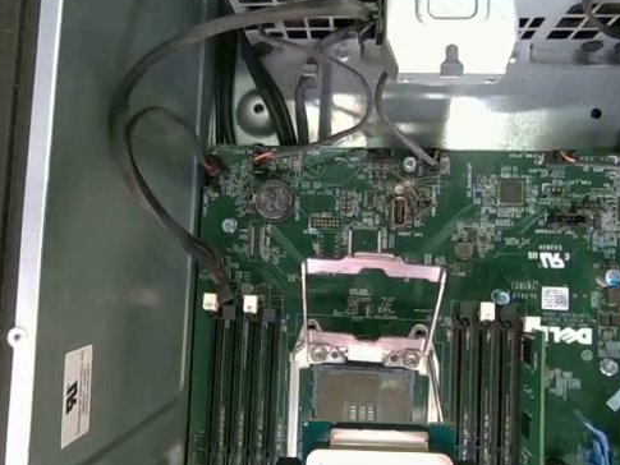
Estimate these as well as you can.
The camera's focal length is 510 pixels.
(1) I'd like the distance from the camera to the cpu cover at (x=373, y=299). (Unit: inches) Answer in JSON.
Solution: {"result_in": 10.4}
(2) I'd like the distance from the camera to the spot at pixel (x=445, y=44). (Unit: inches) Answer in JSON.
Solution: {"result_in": 7.4}
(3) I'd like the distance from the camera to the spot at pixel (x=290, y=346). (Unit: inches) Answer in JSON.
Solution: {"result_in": 10.4}
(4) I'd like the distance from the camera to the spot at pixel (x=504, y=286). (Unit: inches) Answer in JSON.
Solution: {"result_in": 10.2}
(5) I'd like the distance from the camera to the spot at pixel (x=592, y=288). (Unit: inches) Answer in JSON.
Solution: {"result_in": 10.0}
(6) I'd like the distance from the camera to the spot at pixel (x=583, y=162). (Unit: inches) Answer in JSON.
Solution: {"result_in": 10.1}
